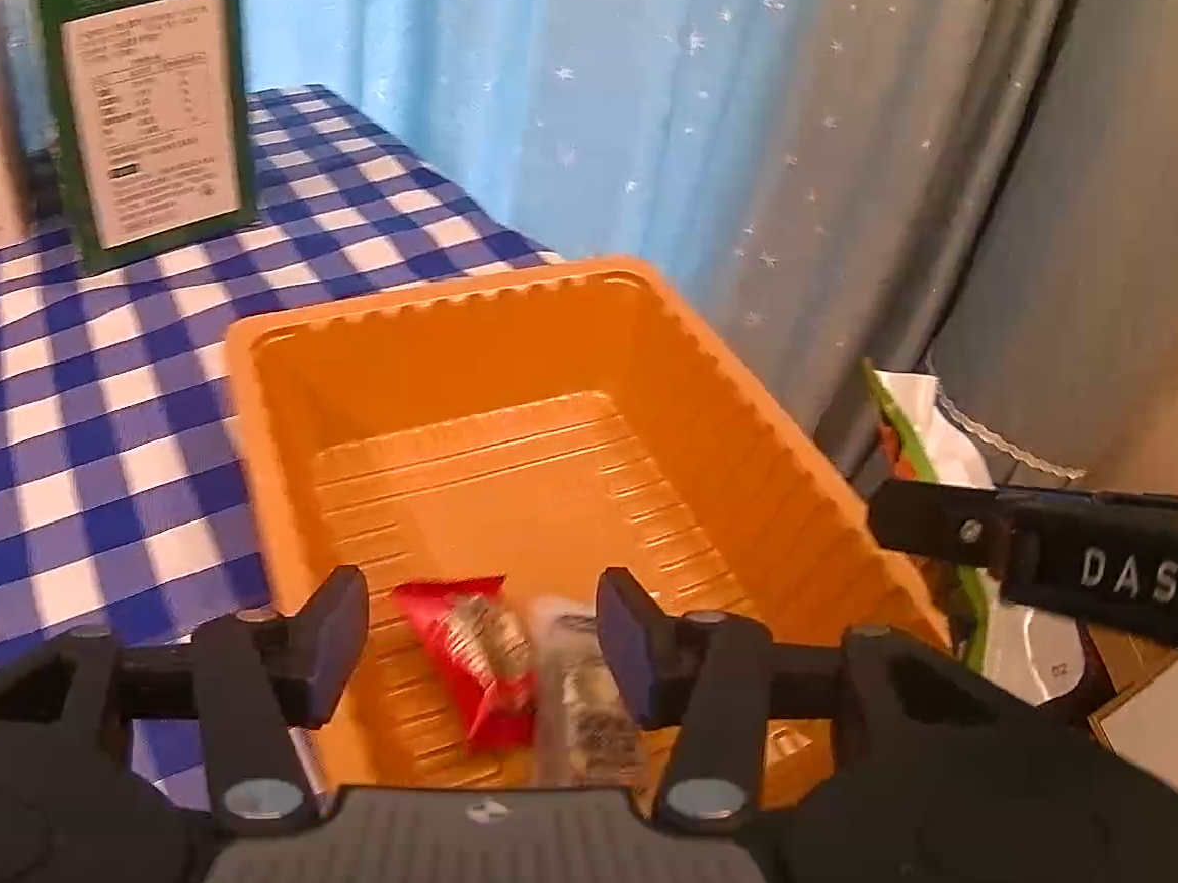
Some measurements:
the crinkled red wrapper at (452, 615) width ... 34 mm
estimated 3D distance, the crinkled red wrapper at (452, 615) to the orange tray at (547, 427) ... 141 mm
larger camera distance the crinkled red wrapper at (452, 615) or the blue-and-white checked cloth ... the blue-and-white checked cloth
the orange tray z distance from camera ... 377 mm
